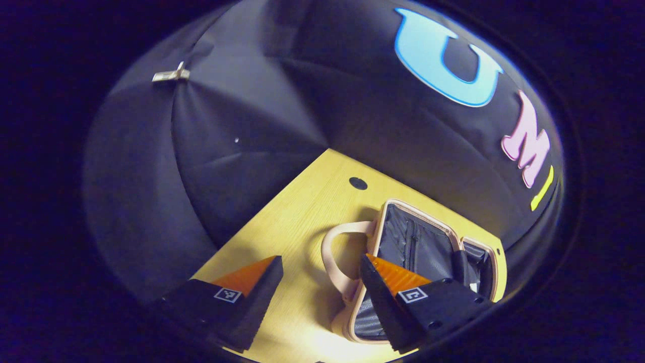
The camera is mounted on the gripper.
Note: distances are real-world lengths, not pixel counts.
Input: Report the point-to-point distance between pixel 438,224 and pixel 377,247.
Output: The distance from pixel 438,224 to pixel 377,247 is 21.0 centimetres.
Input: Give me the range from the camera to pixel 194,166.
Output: The estimated depth of pixel 194,166 from the camera is 31.8 centimetres.
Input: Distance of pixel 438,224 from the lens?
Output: From where the picture was taken, pixel 438,224 is about 28.6 centimetres away.
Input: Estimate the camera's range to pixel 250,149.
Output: The distance from the camera to pixel 250,149 is 43.4 centimetres.
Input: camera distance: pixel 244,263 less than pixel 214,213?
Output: yes
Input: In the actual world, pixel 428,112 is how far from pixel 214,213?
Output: The distance separating pixel 428,112 and pixel 214,213 is roughly 66.0 centimetres.
